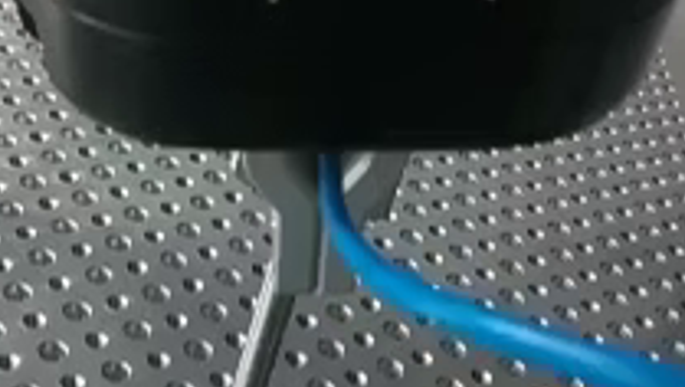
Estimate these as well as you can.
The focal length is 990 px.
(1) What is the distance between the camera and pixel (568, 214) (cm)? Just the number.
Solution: 44.0
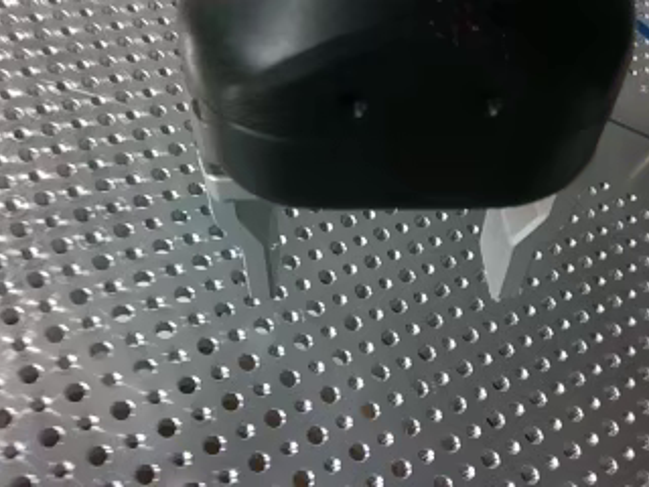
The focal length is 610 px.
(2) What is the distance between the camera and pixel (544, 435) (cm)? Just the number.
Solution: 29.6
